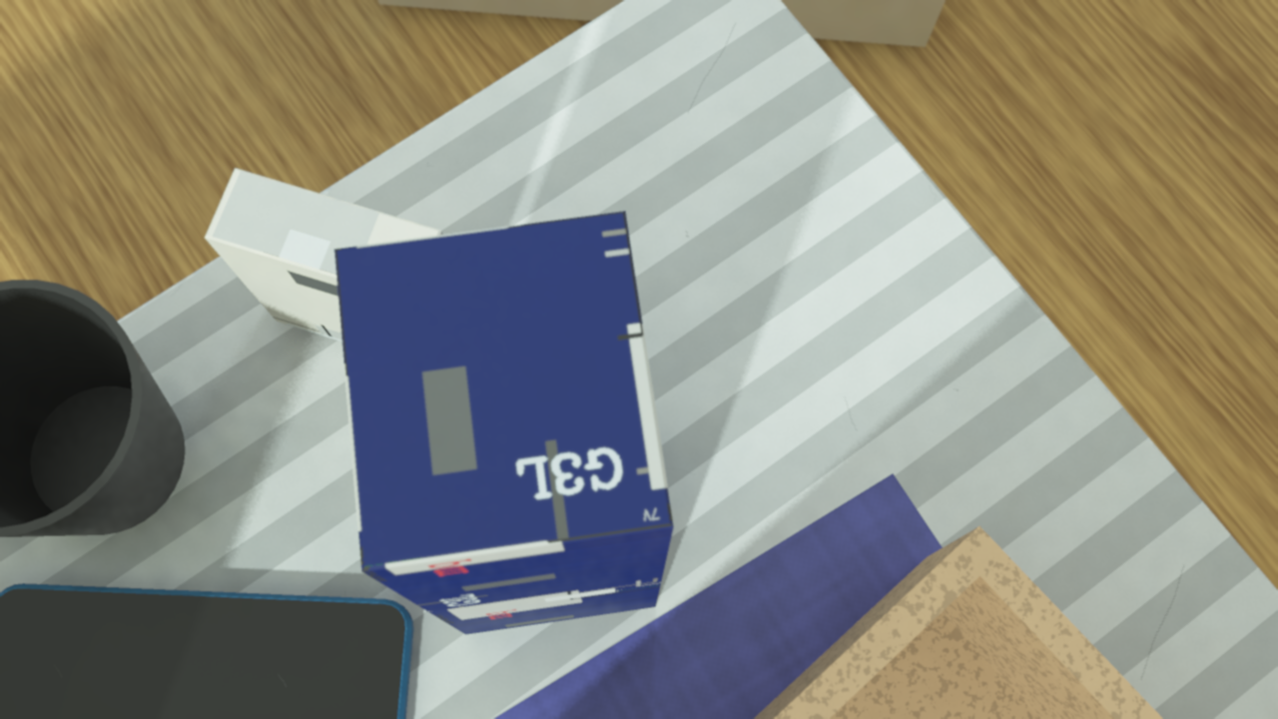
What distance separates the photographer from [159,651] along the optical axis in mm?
460

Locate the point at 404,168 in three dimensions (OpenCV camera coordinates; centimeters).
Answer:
(-9.3, -7.6, 52.1)

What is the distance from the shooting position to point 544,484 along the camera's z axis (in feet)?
0.95

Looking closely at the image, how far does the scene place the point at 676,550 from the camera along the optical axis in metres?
0.48

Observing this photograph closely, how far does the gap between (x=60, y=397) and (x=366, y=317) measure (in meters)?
0.24

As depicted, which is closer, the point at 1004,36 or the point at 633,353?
the point at 633,353

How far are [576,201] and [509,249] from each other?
215mm

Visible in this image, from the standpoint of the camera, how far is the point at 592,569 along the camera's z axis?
0.34m

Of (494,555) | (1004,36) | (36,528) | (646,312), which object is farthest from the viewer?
(1004,36)

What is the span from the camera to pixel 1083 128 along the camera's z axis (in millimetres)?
1427

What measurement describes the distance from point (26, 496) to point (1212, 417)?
3.893 ft

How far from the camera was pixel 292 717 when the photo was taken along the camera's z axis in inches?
17.87

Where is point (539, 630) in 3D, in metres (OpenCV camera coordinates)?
(-0.036, 0.098, 0.471)

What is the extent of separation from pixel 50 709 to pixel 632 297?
0.29m

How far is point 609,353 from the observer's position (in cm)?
29.9

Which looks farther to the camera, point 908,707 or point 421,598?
point 908,707

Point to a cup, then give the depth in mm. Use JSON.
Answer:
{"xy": [78, 418], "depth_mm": 487}

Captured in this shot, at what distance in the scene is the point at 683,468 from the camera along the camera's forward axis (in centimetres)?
48.8
